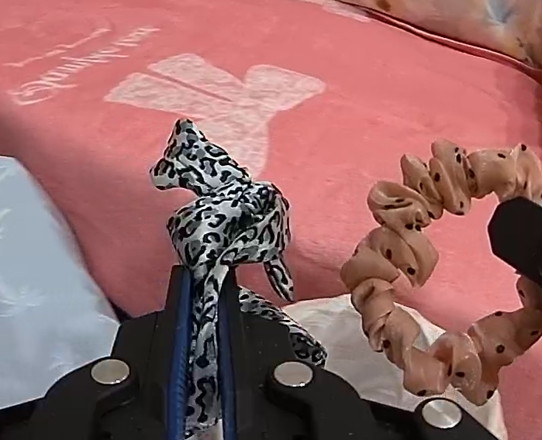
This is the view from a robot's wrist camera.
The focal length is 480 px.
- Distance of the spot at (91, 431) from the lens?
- Approximately 6.6cm.
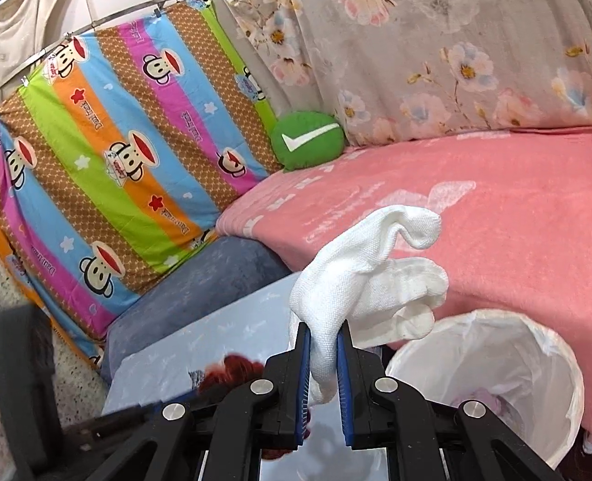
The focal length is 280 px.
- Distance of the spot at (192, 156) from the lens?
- Approximately 113.7cm.
